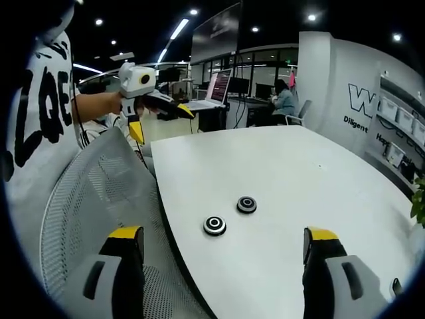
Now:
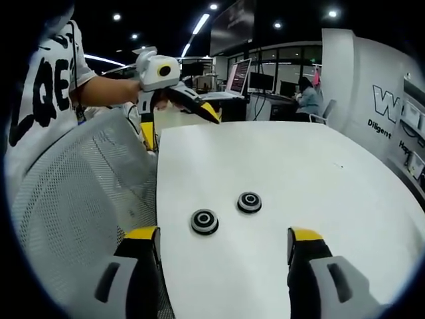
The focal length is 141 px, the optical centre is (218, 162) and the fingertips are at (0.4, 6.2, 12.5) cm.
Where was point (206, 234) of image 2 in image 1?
[217, 235]
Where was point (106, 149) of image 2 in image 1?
[105, 161]
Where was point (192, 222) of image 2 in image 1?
[204, 226]
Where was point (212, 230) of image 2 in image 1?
[221, 232]
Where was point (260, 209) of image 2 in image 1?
[256, 209]
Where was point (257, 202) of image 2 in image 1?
[253, 204]
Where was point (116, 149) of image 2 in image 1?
[113, 160]
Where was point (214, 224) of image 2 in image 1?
[223, 226]
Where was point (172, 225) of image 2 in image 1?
[185, 229]
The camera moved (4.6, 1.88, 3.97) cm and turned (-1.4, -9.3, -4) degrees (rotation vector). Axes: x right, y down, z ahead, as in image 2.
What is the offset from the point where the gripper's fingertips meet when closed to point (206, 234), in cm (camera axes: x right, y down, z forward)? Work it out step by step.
Same point in image 1: (217, 235)
Lens distortion: small
Without the rotation = (217, 235) rotated by (1.4, 9.3, 4) degrees = (235, 232)
Parallax in x = 235 - 206 = 29 px
Pixels from centre = 235 - 218 = 17 px
Depth = (focal length × move right - pixels from centre × move ahead) / parallax = (141 × 4.6 - 17 × 3.97) / 29 = (648.6 - 67.49) / 29 = 581.11 / 29 = 20.0 cm
Right of the camera ≈ -1.9 cm
Down from the camera ≈ 11.2 cm
Offset = (right, down, depth) - fingertips = (-1.9, 11.2, 20.0) - (0.4, 6.2, 12.5) = (-2.3, 5.0, 7.5) cm
Would the fingertips close on that exact spot? no
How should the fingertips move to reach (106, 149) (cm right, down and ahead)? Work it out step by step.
Same point in image 1: (105, 161)
Lens distortion: too large to triangulate
Estimated depth ≈ 19.5 cm
Right of the camera ≈ -20.4 cm
Down from the camera ≈ -2.5 cm
Offset = (right, down, depth) - fingertips = (-20.4, -2.5, 19.5) - (0.4, 6.2, 12.5) = (-20.8, -8.7, 7.0) cm
Would the fingertips close on that exact spot? no
